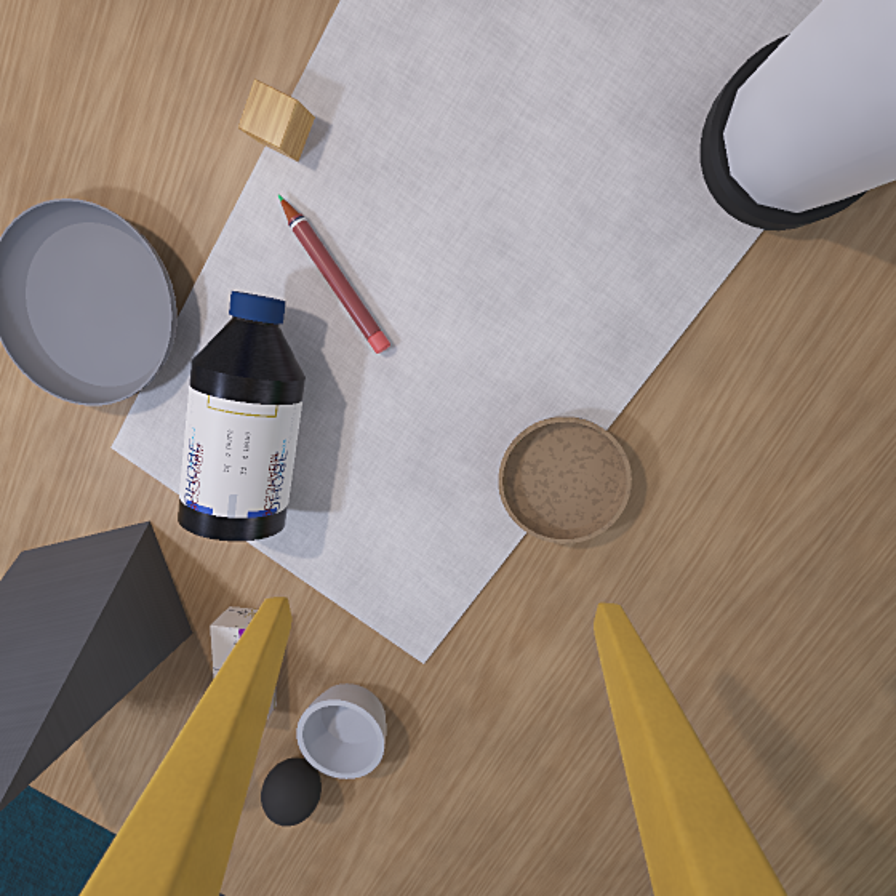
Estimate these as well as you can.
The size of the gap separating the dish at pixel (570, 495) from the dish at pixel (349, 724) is 16.8 centimetres.
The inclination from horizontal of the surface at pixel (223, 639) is 0 deg.
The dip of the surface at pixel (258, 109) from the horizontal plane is 0 deg.
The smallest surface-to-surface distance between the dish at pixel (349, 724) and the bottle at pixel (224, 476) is 12.7 centimetres.
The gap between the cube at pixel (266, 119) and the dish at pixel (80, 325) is 8.7 centimetres.
